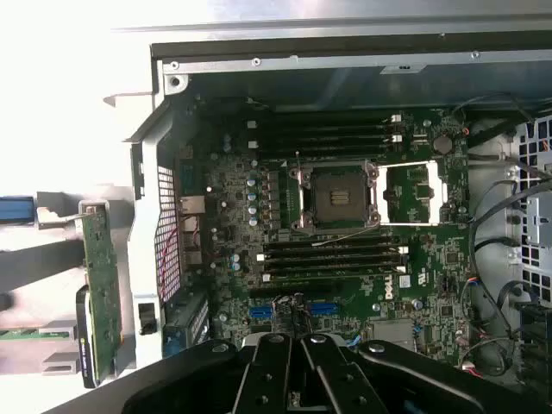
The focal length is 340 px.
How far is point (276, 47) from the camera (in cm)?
20.6
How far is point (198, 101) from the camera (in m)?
0.285
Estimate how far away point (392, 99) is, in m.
0.327
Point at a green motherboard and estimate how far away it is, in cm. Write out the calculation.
Location: (296, 220)
Edges: (182, 236), (467, 236)
Size in pixels = 467 - 182 = 285 px
Real size ≈ 30.3 cm
Depth = focal length * real size / size in pixels = 340 * 30.3 / 285 = 36.1 cm
